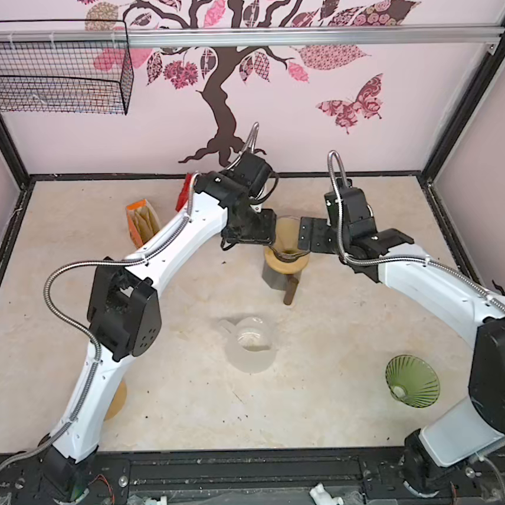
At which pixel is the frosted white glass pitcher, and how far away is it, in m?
(251, 346), 0.916 m
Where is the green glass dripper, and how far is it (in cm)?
(411, 380), 84.4 cm
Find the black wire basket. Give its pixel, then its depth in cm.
(88, 61), 95.4 cm
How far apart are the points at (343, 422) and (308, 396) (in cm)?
7.6
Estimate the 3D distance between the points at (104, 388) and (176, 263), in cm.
20.7
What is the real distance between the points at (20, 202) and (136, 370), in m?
0.636
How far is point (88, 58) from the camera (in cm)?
95.2
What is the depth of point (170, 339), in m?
0.925
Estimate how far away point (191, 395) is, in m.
0.855
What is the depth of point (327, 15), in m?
0.935
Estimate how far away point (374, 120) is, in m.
1.159
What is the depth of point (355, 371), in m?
0.884
